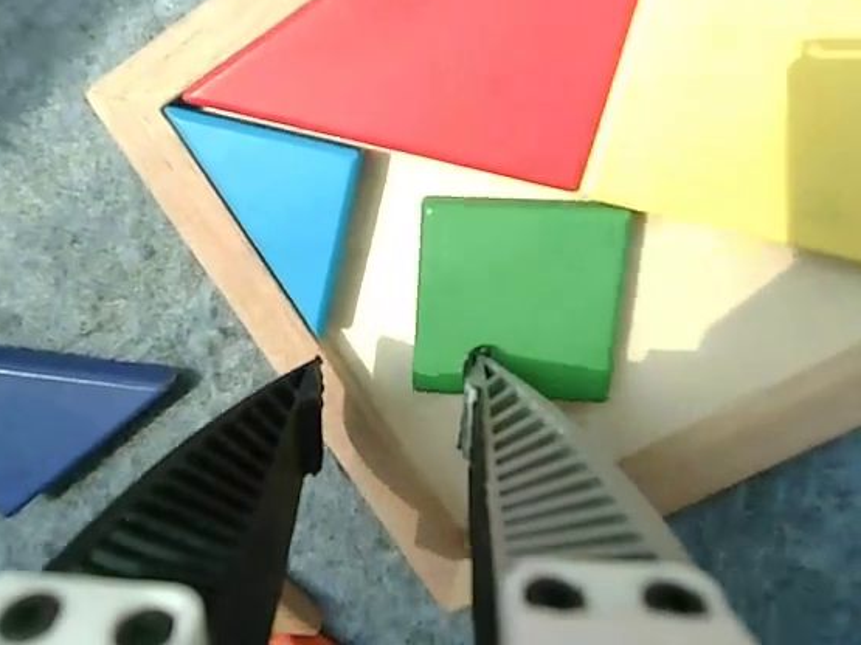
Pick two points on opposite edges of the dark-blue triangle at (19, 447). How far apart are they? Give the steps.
Real span ~ 3.4 cm
Endpoints: (10, 516), (32, 350)
Span in pixels = sqrt((32 - 10)**2 + (516 - 350)**2) = 167 px
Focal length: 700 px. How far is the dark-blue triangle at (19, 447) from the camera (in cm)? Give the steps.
Depth = focal length * real span / span in pixels = 700 * 3.4 / 167 = 14.3 cm
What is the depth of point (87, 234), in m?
0.14
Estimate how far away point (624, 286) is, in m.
0.12
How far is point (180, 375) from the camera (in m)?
0.14
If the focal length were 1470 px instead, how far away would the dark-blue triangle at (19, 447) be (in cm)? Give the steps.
Depth = focal length * real span / span in pixels = 1470 * 3.4 / 167 = 29.9 cm
